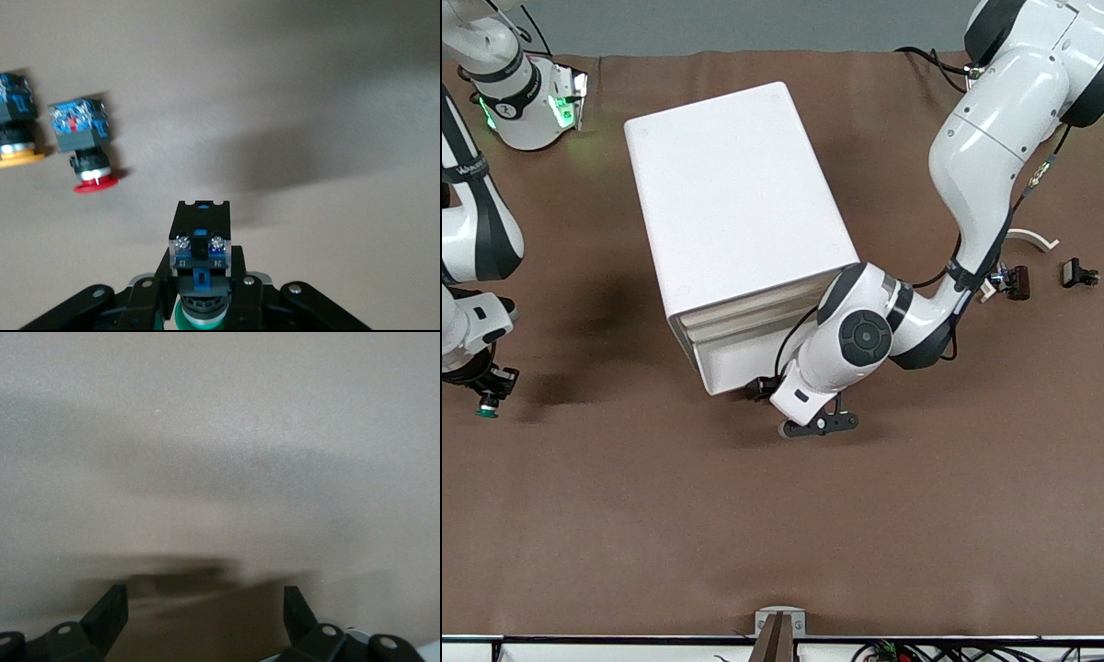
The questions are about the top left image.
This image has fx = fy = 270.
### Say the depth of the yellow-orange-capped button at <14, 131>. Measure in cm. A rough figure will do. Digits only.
23

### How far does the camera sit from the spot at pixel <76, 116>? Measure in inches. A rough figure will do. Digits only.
8

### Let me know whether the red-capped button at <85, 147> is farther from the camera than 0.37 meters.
No

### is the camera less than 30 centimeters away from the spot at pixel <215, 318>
Yes

